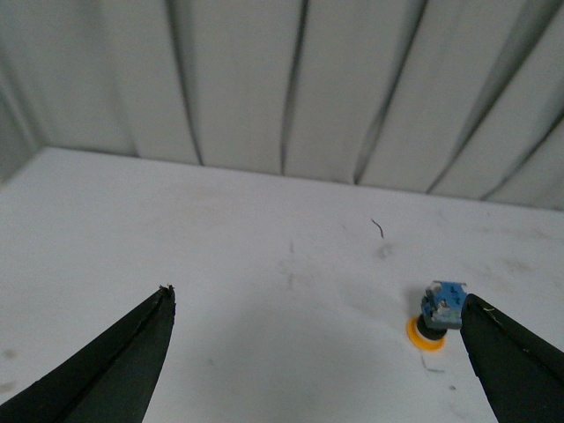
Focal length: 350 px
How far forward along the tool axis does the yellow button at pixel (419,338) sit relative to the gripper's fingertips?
Around 0.167 meters forward.
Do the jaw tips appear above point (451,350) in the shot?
Yes.
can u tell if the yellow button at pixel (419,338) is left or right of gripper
Right.
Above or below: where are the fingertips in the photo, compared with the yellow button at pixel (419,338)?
The fingertips appear above the yellow button at pixel (419,338) in the photo.
